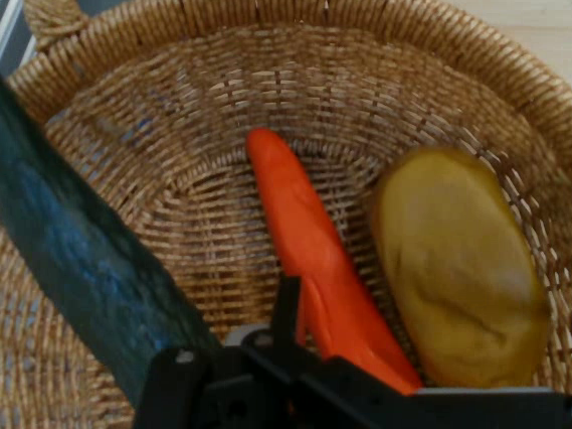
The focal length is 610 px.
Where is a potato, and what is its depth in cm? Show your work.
Position in the image: (467, 290)
Edge pixels: (394, 296), (527, 247)
Size in pixels = sqrt((527 - 394)^2 + (296 - 247)^2) = 142 px
True size ≈ 4.7 cm
Depth = focal length * true size / size in pixels = 610 * 4.7 / 142 = 20.2 cm
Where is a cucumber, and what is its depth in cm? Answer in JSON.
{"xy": [104, 280], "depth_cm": 19.6}
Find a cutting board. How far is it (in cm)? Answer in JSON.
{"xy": [568, 1], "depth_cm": 29.0}
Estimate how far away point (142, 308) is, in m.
0.197
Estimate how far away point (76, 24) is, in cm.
21.1
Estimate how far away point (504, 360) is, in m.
0.195
